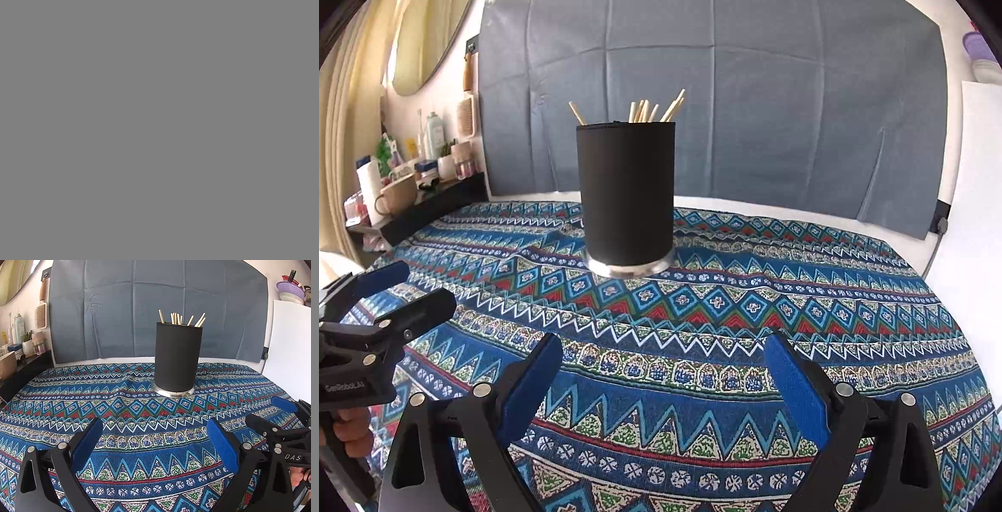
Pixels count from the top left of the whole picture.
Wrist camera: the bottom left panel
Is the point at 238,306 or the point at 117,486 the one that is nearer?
the point at 117,486

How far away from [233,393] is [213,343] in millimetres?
318

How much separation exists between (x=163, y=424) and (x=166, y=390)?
10.1 centimetres

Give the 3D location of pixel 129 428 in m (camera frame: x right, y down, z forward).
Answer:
(-0.044, 0.073, 0.214)

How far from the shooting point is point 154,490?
0.122m

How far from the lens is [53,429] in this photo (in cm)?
17.8

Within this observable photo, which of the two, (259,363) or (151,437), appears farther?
(259,363)

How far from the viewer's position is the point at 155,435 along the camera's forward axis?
0.664 ft

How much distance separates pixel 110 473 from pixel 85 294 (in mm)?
565

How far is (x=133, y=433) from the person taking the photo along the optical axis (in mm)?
204

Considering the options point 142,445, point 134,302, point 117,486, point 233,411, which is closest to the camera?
point 117,486

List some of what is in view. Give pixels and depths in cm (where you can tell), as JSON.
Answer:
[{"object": "black holder", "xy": [178, 359], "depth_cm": 26.5}, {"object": "patterned tablecloth", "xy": [133, 409], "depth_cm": 25.7}, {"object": "beige mug", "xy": [5, 368]}]

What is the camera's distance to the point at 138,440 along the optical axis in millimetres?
193

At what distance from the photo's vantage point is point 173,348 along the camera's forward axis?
254 mm

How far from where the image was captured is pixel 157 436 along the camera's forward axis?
20.0 cm

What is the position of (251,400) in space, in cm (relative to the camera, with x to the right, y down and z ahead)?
(28.1, 4.4, 29.7)

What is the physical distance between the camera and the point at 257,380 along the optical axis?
16.46 inches

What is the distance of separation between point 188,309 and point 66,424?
55.3 cm
